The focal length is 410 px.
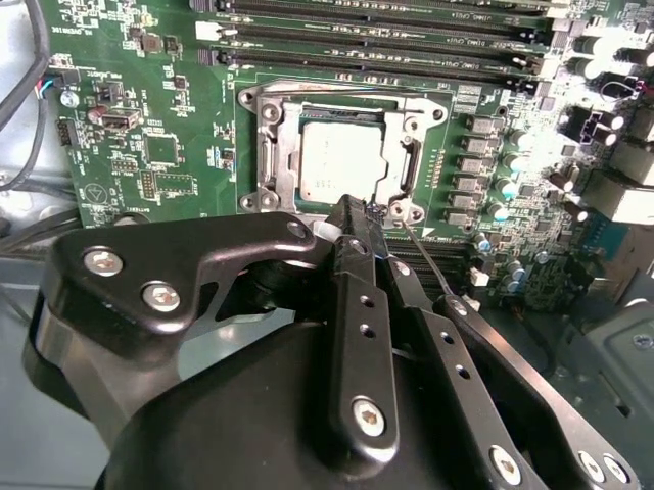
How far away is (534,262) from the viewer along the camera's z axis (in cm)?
24.5

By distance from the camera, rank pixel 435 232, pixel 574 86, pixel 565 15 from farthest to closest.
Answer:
pixel 435 232, pixel 574 86, pixel 565 15

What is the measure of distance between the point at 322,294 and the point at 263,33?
133mm

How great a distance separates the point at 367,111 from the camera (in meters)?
0.20

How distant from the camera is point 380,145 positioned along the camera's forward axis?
20.2 cm

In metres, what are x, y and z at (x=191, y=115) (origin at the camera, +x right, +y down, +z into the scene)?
(-0.067, -0.064, 0.201)

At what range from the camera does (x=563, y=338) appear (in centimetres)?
22.8

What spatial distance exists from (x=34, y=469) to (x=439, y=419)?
16.4 cm

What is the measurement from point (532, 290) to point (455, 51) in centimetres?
15.6

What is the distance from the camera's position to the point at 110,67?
0.19m

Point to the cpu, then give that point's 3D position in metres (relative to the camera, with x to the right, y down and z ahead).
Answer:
(341, 161), at (0.008, -0.041, 0.205)

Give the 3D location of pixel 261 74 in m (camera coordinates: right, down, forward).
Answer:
(-0.031, -0.080, 0.191)

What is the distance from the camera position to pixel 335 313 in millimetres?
89

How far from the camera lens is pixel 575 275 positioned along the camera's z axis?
23.7 centimetres

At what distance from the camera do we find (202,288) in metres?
0.09

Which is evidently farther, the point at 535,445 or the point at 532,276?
the point at 532,276

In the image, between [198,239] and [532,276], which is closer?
[198,239]

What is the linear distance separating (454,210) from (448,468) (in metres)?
0.17
